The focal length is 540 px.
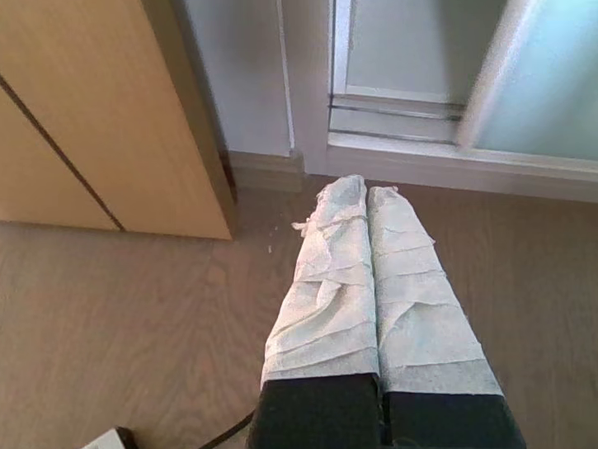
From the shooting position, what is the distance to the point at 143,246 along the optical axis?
763 millimetres

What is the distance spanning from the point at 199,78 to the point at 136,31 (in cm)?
21.5

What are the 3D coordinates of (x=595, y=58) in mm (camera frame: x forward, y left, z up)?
(568, -321, 180)

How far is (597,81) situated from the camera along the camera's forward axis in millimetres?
599

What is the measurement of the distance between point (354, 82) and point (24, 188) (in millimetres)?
467

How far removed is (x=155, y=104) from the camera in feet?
1.557

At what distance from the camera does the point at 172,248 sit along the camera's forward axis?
0.761 metres

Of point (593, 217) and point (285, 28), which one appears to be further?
point (593, 217)

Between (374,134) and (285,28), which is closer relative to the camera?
(285,28)

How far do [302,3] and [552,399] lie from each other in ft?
1.811

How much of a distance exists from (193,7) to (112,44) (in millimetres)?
131

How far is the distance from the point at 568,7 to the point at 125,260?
61.6 centimetres

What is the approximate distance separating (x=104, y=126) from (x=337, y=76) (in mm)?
363

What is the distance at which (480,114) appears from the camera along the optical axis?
0.679m

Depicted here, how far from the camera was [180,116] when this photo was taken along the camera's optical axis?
1.608 ft

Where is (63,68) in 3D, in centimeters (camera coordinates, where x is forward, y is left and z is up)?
(44.1, 19.2, 12.7)

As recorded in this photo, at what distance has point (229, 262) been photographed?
2.467ft

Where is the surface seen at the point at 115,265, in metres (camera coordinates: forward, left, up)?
(0.751, 0.254, -0.056)

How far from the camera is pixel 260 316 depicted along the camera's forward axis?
72.0 cm

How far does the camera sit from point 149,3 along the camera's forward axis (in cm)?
38.2
